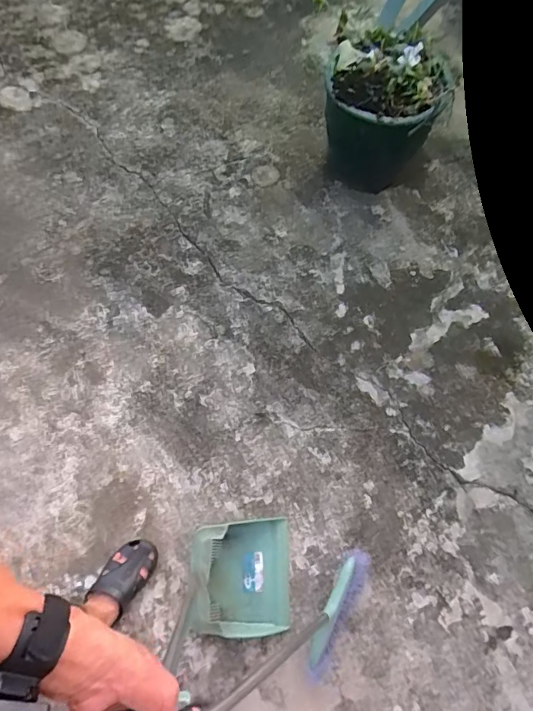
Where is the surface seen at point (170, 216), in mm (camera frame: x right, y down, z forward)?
(-305, -443, 1423)

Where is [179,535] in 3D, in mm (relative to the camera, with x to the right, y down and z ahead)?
(-213, 441, 1095)

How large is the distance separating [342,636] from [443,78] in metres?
1.420

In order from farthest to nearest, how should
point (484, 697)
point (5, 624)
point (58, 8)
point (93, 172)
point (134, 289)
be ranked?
point (58, 8)
point (93, 172)
point (134, 289)
point (484, 697)
point (5, 624)

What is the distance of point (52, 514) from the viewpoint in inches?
43.53

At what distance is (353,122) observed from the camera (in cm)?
122.3

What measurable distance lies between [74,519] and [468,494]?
0.986 m

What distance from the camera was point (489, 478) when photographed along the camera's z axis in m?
1.146

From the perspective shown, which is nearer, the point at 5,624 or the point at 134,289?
the point at 5,624

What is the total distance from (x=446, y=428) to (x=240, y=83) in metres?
1.385

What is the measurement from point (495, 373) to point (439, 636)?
67.4 cm

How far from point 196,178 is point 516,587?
1.461 metres

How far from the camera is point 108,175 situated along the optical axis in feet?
4.799

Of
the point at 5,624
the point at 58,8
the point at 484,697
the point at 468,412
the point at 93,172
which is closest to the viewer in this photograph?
the point at 5,624

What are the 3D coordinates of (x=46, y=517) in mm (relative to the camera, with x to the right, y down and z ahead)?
(-541, 399, 1103)

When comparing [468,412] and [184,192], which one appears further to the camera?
[184,192]

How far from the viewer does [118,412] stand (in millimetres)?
1202

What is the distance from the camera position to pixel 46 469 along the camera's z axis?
114.6 centimetres

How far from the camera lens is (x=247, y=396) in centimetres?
122.5

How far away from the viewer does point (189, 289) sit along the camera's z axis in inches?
52.66

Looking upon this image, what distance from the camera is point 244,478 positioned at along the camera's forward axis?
45.20 inches

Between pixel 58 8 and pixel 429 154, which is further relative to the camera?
pixel 58 8

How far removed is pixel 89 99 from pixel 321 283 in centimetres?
105.7
